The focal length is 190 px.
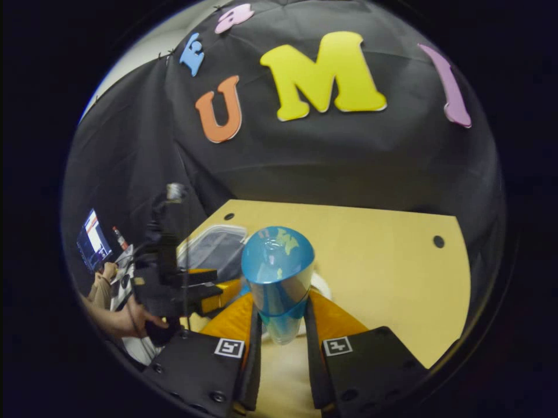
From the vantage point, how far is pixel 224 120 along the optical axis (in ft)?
2.15

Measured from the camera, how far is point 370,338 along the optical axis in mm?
60

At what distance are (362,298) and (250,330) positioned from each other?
1.274 feet

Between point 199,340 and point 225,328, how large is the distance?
0.074 feet

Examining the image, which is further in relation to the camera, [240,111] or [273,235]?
[240,111]

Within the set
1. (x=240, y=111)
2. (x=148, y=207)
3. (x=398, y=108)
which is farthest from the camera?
(x=148, y=207)

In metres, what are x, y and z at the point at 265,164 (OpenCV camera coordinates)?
(-0.053, -0.201, 0.735)

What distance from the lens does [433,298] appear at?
282mm

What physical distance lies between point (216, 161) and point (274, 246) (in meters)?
0.76

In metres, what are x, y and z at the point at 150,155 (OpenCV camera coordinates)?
(-0.595, -0.301, 0.717)

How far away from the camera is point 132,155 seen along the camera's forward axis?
700mm

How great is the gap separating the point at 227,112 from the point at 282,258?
746 millimetres

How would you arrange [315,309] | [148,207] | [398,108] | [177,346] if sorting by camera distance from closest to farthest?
[177,346]
[315,309]
[398,108]
[148,207]

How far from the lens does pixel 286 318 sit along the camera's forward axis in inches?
3.79

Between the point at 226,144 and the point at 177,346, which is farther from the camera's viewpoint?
the point at 226,144

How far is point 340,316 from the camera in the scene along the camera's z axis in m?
0.09

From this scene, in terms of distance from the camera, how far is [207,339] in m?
0.06

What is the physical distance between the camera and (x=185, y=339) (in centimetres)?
5.9

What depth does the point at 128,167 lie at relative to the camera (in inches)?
28.72

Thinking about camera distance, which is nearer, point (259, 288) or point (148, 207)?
point (259, 288)

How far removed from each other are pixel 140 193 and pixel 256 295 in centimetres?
103.4

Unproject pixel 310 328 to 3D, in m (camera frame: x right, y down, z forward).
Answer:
(0.017, 0.071, 0.081)

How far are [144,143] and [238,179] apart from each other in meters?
0.52
